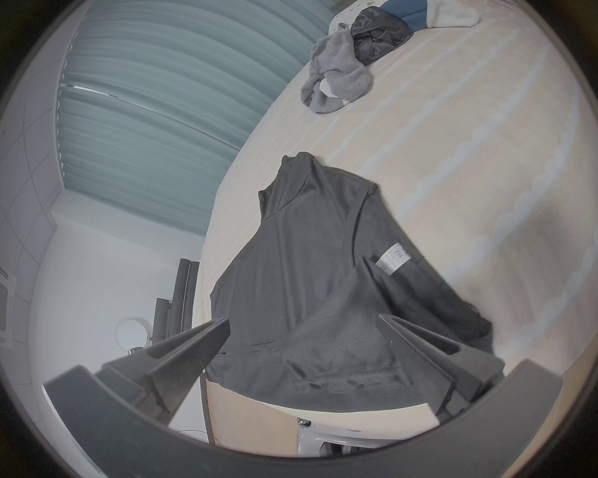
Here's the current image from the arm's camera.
Q: is the spot at pixel (188, 277) closer than 5000 mm to the camera
A: Yes
Q: What's the depth to the spot at pixel (264, 171) (millimeters)? A rough figure will do. Leave out the unit.
A: 487
Q: What's the camera's distance to the spot at pixel (193, 169) (millimeters)? A rough figure will do. Leave out the unit.
A: 1513
Q: What is the true 3D distance from the spot at pixel (264, 171) to the spot at pixel (267, 354) (millimeters)? A rough figure will do. Leave out the unit.
A: 485
